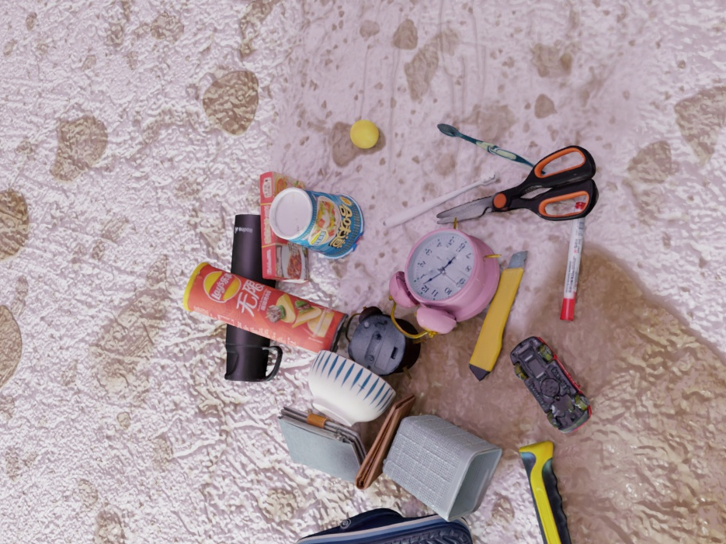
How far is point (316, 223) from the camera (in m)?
0.94
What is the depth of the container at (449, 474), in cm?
88.4
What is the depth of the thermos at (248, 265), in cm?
105.1
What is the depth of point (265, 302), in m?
0.94
